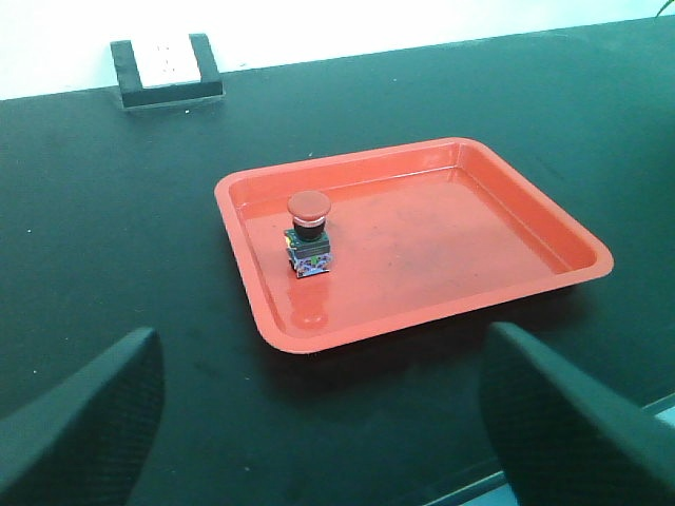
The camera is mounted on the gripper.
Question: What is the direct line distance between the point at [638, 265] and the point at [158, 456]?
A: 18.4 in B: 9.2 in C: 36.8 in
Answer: A

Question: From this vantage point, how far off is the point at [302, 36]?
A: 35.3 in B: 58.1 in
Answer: A

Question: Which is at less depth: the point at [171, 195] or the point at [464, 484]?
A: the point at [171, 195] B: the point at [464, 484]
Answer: B

